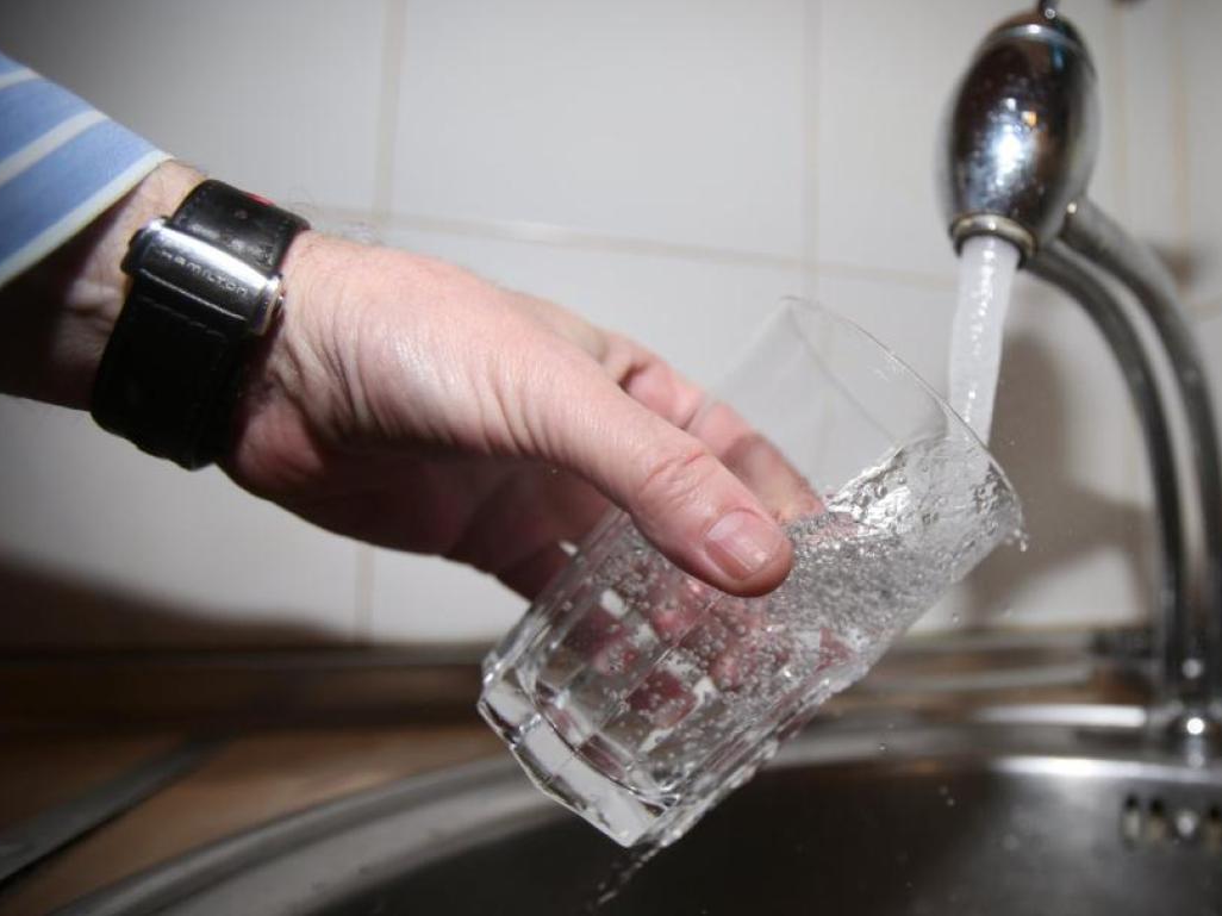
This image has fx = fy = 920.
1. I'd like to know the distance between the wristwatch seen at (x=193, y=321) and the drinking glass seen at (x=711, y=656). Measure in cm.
14.7 centimetres
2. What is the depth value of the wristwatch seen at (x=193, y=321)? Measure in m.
0.221 metres
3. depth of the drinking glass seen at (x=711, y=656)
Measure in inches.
8.0 inches
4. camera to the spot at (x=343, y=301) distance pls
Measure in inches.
9.0 inches
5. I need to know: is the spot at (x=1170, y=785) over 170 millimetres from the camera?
yep
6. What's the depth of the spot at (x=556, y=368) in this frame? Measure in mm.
212 millimetres
